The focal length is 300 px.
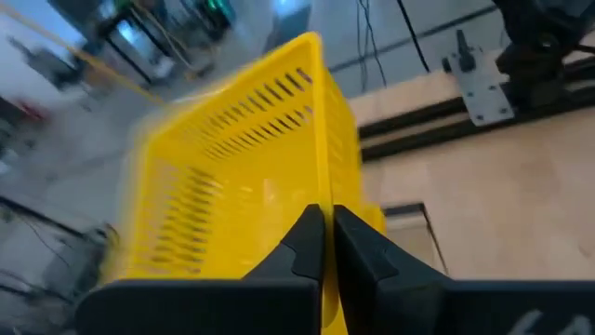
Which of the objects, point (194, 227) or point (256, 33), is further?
point (256, 33)

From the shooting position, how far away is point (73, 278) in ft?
6.963

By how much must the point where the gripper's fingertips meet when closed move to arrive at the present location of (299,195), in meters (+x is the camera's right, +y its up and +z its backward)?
(-0.010, 0.002, -0.092)

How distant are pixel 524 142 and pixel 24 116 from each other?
562.8 cm

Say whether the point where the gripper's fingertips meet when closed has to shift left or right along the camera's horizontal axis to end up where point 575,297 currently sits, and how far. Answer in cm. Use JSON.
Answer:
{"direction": "right", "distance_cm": 2.2}

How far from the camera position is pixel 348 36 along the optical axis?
261.6cm

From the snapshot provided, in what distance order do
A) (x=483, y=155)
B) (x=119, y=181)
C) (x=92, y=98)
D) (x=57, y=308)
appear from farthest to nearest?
(x=92, y=98) → (x=119, y=181) → (x=57, y=308) → (x=483, y=155)

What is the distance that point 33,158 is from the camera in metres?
4.506

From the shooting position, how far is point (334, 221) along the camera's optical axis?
9.5 centimetres

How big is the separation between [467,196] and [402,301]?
0.403m

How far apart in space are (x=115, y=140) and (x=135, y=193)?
3994 millimetres

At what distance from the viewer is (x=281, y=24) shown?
3.503 meters

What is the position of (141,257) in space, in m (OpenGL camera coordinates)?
(-0.109, -0.060, -0.206)

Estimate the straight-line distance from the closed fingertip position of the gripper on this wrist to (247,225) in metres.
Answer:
0.123

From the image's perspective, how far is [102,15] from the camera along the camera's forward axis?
3.658m

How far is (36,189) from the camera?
378.9 centimetres

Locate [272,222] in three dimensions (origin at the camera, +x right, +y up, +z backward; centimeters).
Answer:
(-1.9, -3.6, -20.8)

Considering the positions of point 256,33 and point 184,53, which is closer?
point 256,33

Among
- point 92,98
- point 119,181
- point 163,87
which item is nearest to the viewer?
point 119,181

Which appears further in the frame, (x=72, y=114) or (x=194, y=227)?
(x=72, y=114)

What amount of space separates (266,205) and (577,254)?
32.7 cm

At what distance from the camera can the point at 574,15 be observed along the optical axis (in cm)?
32.2

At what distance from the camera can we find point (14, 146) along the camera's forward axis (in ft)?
13.327

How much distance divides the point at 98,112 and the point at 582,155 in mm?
5573

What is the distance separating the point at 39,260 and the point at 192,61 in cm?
292.7

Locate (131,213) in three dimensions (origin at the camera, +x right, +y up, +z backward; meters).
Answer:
(-0.120, -0.031, -0.212)

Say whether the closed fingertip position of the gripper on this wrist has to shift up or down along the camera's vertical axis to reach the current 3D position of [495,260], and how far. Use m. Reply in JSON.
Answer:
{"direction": "down", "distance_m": 0.082}
